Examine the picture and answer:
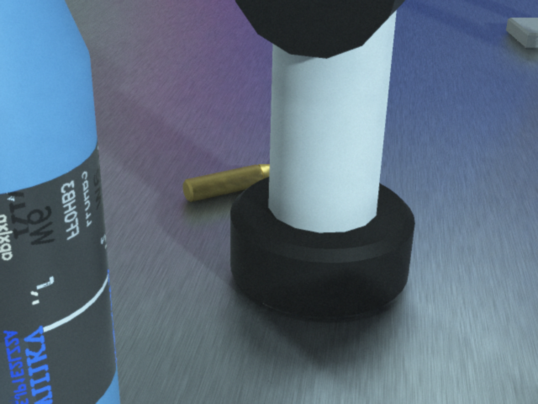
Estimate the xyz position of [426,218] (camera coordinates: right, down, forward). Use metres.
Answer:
(0.084, 0.009, 0.413)

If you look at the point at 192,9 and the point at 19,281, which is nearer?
the point at 19,281

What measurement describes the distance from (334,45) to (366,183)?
69 millimetres

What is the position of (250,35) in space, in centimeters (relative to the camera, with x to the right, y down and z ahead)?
(-1.7, -15.4, 71.8)

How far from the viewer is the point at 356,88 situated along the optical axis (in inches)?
11.74

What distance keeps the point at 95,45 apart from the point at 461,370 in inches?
19.12

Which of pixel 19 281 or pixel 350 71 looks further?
pixel 350 71

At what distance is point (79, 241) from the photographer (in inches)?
7.87

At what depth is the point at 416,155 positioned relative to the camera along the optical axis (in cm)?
48.5

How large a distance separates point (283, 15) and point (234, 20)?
0.499m

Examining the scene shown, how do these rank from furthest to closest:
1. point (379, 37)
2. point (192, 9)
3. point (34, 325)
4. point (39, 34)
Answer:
point (192, 9), point (379, 37), point (34, 325), point (39, 34)

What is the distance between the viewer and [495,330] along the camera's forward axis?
1.072 ft

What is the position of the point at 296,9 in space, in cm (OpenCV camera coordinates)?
(1.0, -6.9, 27.7)

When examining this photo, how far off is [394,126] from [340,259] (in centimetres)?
23.3

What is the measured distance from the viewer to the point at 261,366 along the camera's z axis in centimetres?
30.3

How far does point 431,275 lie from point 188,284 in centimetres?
11.4

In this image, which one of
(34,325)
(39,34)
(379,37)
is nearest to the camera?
(39,34)

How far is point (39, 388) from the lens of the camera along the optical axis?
20.7 centimetres

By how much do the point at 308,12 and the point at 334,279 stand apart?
10.8cm

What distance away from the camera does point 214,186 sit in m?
0.421

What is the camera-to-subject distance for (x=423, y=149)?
0.494 m

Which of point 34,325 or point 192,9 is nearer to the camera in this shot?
point 34,325

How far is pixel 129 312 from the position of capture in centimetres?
33.2
